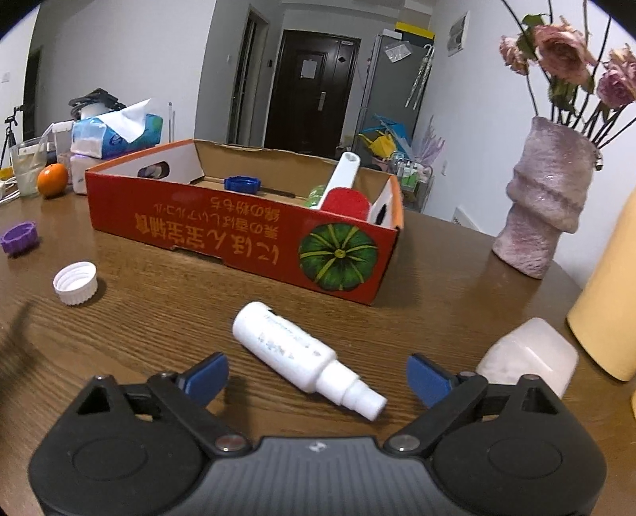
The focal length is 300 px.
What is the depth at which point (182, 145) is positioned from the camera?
1.260ft

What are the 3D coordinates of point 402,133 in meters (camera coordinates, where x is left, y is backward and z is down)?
(-0.684, -2.140, -1.267)

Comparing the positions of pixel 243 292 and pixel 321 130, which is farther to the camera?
pixel 321 130

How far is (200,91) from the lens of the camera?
2.064 metres

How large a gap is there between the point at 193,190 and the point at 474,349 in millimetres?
263

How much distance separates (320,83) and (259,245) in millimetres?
4566

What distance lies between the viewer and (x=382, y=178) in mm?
389

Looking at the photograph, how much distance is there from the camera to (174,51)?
177.2 cm

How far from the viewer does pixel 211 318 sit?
0.197 meters

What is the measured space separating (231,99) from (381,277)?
3.496 meters

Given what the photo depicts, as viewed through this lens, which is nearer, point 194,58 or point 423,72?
point 194,58

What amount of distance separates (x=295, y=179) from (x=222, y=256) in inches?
8.74

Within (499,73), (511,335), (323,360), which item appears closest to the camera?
(323,360)

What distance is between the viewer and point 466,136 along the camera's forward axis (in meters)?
1.264

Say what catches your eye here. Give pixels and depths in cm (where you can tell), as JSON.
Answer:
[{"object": "purple cap", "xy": [19, 237]}, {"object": "white spray bottle", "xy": [302, 357], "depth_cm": 15.1}, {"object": "red cardboard box", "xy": [239, 234], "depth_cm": 22.8}, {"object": "blue cap", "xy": [243, 183], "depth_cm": 38.9}, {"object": "pale translucent lid", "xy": [529, 357], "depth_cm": 15.7}]

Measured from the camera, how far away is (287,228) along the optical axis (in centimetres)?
21.6

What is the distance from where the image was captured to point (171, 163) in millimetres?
365

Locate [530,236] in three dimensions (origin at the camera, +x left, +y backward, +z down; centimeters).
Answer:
(-31.6, -35.7, -7.5)
